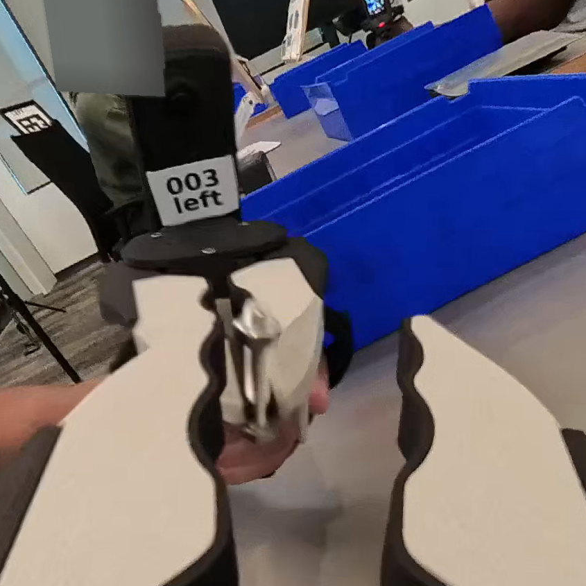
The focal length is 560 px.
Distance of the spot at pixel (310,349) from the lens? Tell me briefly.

About 17.2 centimeters.

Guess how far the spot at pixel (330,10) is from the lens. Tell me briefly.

Maybe 369.1 centimeters.

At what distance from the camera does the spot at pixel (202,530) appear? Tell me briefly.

Approximately 7.1 centimeters.

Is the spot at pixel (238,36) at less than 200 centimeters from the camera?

no

